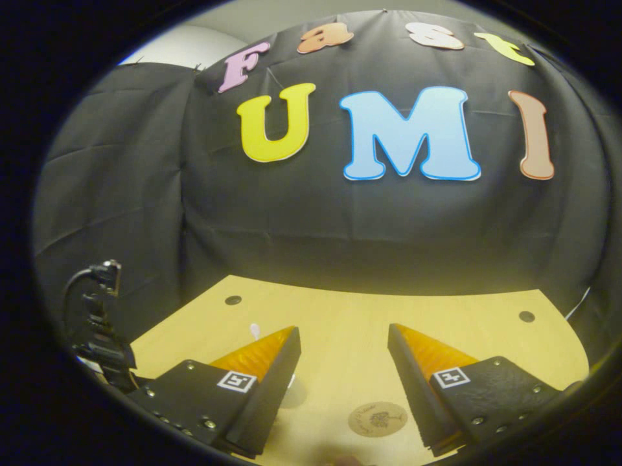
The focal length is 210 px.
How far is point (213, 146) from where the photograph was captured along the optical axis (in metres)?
0.72

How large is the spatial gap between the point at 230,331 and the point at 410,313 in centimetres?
46.6

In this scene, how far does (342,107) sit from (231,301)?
2.430ft

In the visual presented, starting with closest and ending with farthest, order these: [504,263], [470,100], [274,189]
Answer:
[470,100] → [504,263] → [274,189]

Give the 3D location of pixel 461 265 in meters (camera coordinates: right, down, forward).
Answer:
(0.416, 0.103, 0.464)

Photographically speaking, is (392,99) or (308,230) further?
(308,230)

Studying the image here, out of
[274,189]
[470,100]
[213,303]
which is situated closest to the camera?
[470,100]

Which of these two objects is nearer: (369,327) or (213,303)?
(369,327)

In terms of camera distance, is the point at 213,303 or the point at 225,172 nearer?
the point at 213,303

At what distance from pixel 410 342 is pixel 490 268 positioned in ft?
1.80

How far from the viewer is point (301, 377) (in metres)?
0.31

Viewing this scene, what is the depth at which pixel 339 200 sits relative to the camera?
58.7cm

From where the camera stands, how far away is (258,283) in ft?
2.27

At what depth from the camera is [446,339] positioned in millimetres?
337

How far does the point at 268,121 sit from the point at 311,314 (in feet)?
2.33

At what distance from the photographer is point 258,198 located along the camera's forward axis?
699 millimetres

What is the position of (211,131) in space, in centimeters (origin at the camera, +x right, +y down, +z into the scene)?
(-43.6, -48.0, 70.7)

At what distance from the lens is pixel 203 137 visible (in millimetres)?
724

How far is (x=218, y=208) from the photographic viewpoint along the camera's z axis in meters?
0.77

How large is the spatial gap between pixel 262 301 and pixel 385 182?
0.52 m

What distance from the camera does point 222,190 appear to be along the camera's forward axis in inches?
29.27

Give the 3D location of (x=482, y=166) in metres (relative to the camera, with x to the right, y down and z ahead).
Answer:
(0.416, -0.199, 0.363)

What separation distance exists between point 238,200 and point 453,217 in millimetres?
698
